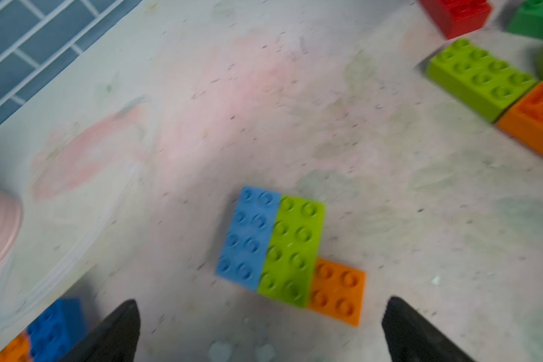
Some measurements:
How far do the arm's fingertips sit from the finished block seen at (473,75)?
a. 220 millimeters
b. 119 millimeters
a
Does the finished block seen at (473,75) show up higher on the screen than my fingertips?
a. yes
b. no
a
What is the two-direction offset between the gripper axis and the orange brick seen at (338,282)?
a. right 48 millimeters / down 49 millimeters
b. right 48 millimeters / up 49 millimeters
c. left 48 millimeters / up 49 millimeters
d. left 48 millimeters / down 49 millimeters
a
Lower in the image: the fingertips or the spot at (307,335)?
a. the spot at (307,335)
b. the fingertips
a
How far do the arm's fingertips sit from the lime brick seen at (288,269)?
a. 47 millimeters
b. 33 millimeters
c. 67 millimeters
c
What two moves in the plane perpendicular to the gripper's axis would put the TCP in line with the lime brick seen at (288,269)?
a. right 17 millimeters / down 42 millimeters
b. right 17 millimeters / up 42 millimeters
a
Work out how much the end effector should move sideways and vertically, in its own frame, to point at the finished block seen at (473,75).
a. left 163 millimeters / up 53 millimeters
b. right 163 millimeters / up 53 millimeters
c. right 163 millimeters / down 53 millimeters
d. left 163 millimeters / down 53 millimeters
b
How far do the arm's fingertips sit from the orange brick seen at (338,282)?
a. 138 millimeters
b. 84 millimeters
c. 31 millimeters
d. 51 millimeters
b
